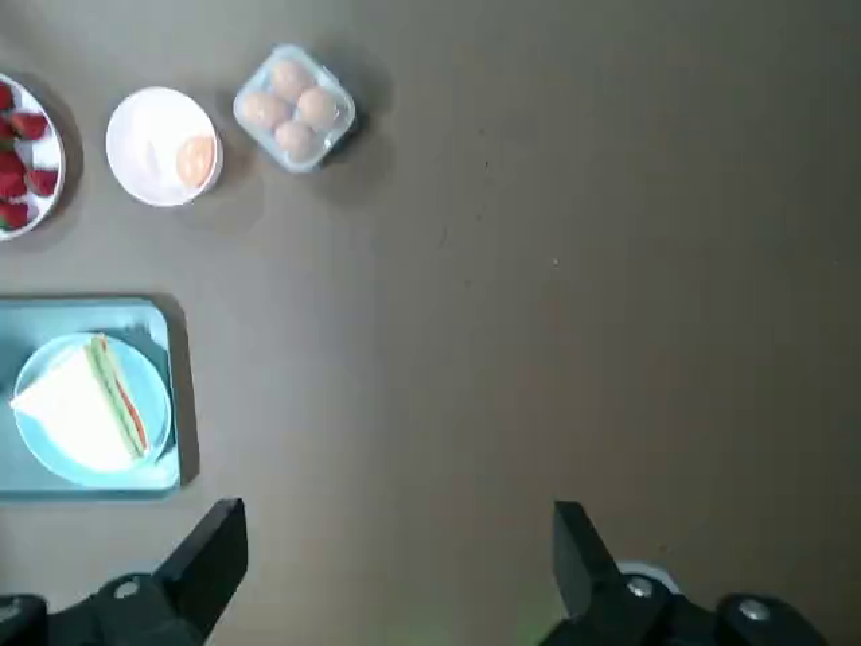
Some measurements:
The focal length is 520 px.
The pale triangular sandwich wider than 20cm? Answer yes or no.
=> no
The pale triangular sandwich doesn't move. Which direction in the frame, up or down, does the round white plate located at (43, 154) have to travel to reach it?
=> down
